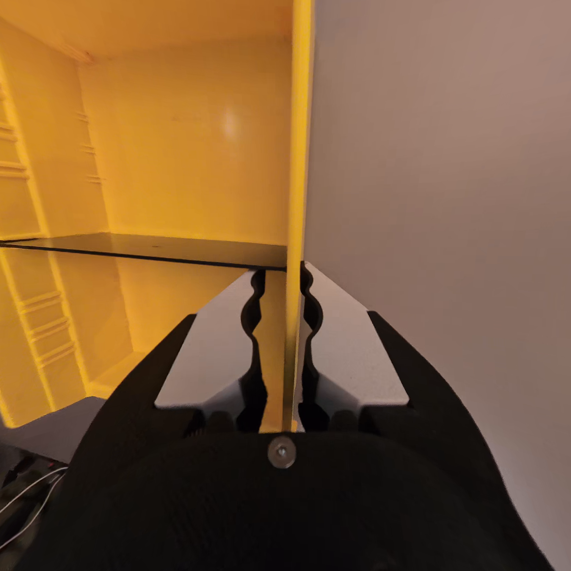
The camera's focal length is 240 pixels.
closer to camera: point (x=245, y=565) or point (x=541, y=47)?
Point (x=245, y=565).

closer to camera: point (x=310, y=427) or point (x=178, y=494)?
Point (x=178, y=494).

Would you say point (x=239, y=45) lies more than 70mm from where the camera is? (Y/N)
Y.

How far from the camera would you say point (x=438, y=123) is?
Approximately 150mm.

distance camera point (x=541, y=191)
Approximately 148mm.

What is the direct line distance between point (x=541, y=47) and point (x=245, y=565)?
Approximately 244mm.

